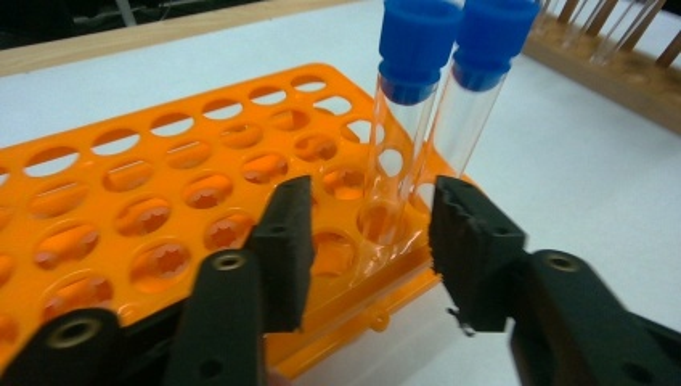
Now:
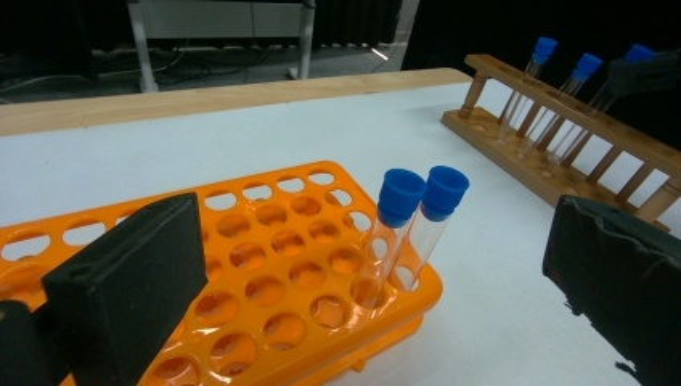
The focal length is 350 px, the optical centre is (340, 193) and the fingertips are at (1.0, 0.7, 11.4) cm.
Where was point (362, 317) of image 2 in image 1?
[379, 258]
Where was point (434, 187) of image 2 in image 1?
[477, 18]
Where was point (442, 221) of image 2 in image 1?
[490, 89]
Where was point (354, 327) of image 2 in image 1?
[369, 272]
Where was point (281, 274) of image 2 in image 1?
[256, 208]
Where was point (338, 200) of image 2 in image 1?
[332, 109]
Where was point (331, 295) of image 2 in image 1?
[331, 231]
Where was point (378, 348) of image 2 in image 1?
[405, 297]
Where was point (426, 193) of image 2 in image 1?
[463, 30]
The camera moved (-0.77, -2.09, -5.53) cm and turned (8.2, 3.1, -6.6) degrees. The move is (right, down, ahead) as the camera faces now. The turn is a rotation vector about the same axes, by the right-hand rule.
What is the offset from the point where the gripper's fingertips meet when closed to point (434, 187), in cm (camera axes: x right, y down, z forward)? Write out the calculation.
In image 1: (477, 18)
Lens distortion: small
With the camera's turn undone = (477, 18) rotated by (-8.2, -3.1, 6.6) degrees = (464, 94)
Parallax in y = 94 − 187 = -93 px
Pixels from centre = 94 − 193 = -99 px
Depth = (focal length × move down − pixels from centre × move ahead) / parallax = (350 × (-2.09) − (-99) × (-5.53)) / (-93) = (-731.5 − 547.47) / (-93) = -1278.97 / (-93) = 13.8 cm
Right of the camera = (x − centre x) × depth / focal length = (434 − 340) × 13.8 / 350 = 3.7 cm
Down from the camera = (y − centre y) × depth / focal length = (187 − 193) × 13.8 / 350 = -0.2 cm
From the fingertips = (right, down, depth) − fingertips = (3.7, -0.2, 13.8) − (1.0, 0.7, 11.4) = (2.7, -0.9, 2.4) cm
If I closed now, would that point be between the fingertips? no
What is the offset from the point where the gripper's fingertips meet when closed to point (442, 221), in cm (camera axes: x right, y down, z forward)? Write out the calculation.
In image 1: (490, 89)
Lens distortion: small
With the camera's turn undone = (490, 89) rotated by (-8.2, -3.1, 6.6) degrees = (472, 159)
Parallax in y = 159 − 221 = -62 px
Pixels from centre = 159 − 193 = -34 px
Depth = (focal length × move down − pixels from centre × move ahead) / parallax = (350 × (-2.09) − (-34) × (-5.53)) / (-62) = (-731.5 − 188.02) / (-62) = -919.52 / (-62) = 14.8 cm
Right of the camera = (x − centre x) × depth / focal length = (442 − 340) × 14.8 / 350 = 4.3 cm
Down from the camera = (y − centre y) × depth / focal length = (221 − 193) × 14.8 / 350 = 1.2 cm
From the fingertips = (right, down, depth) − fingertips = (4.3, 1.2, 14.8) − (1.0, 0.7, 11.4) = (3.3, 0.5, 3.4) cm
If I closed now, would that point be between the fingertips? no
